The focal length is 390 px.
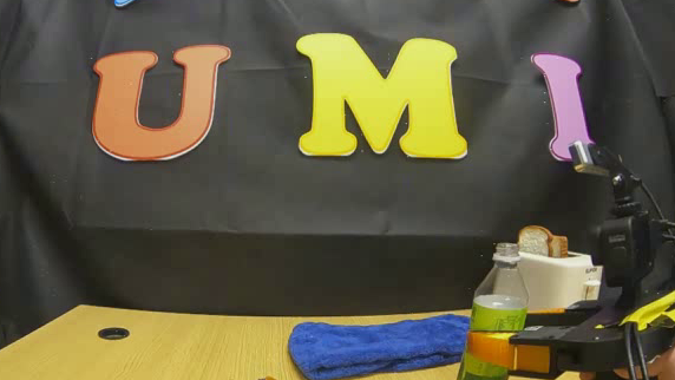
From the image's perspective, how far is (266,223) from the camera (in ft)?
2.224

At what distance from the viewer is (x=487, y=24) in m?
0.796

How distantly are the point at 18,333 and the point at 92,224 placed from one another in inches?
15.03

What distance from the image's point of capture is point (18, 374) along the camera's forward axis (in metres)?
0.285

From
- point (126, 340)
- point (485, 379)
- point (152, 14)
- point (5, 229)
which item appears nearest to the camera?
point (485, 379)

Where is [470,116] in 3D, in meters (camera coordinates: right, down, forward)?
(0.287, -0.179, 0.756)

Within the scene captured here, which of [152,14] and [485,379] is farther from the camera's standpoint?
[152,14]

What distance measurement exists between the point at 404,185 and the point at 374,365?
0.391 meters

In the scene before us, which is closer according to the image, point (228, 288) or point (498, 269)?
point (498, 269)

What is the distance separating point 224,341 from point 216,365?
0.089 m

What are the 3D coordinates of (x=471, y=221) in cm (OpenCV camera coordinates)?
(27.5, 6.4, 73.3)

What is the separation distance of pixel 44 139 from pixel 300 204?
0.583 metres

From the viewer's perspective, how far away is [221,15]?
757 mm

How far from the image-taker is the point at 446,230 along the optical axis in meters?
0.724

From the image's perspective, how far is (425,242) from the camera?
2.347 feet

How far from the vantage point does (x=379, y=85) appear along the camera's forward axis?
0.743 meters

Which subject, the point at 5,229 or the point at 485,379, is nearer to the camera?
the point at 485,379

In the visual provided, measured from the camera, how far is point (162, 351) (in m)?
0.459

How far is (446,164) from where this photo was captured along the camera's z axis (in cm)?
73.9

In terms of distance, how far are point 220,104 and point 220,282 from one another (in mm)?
401

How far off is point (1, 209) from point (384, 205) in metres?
0.825

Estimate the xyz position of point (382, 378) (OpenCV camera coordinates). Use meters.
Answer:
(0.072, 0.271, 0.433)

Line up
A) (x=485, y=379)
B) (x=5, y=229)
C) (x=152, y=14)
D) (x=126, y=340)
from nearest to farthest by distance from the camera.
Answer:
1. (x=485, y=379)
2. (x=126, y=340)
3. (x=5, y=229)
4. (x=152, y=14)
